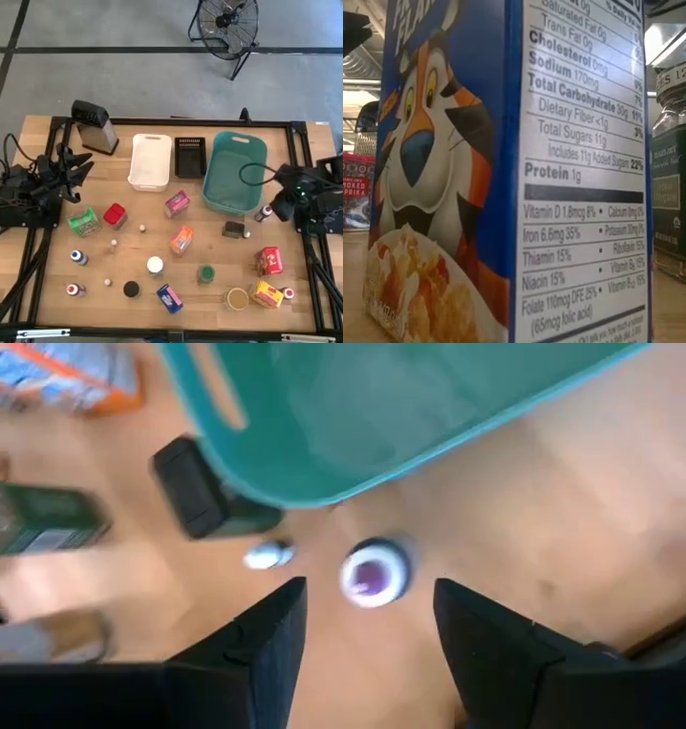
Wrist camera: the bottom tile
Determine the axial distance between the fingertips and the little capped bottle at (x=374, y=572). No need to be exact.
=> Approx. 4 centimetres.
